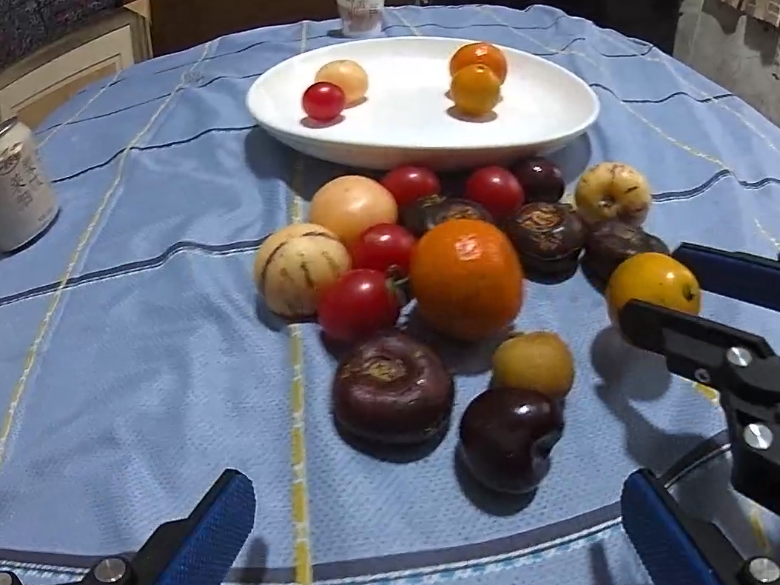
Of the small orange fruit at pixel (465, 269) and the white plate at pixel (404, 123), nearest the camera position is the small orange fruit.
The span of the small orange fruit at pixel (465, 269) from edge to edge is 1.6 inches.
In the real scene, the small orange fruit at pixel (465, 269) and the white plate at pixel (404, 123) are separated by 7.7 inches, point to point.
